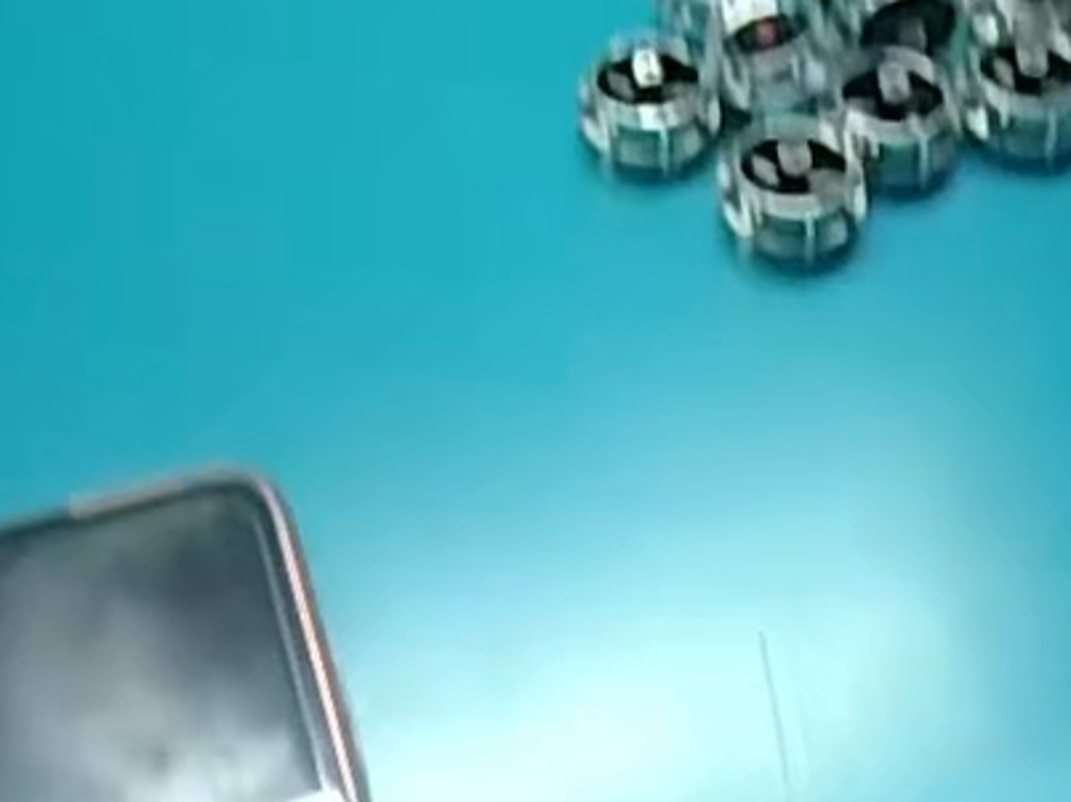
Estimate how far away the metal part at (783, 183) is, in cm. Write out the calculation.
Opposite edges: (795, 113), (796, 271)
Real size: about 2.8 cm
Size in pixels = sqrt((796 - 795)^2 + (271 - 113)^2) = 158 px
Focal length: about 1850 px
Distance = focal length * real size / size in pixels = 1850 * 2.8 / 158 = 32.8 cm
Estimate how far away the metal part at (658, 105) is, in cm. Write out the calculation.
Opposite edges: (650, 30), (648, 180)
Real size: about 2.8 cm
Size in pixels = sqrt((650 - 648)^2 + (180 - 30)^2) = 150 px
Distance = focal length * real size / size in pixels = 1850 * 2.8 / 150 = 34.5 cm
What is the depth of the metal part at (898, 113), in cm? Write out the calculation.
Opposite edges: (898, 48), (898, 195)
Real size: about 2.7 cm
Size in pixels = 195 - 48 = 147 px
Distance = focal length * real size / size in pixels = 1850 * 2.7 / 147 = 34.0 cm
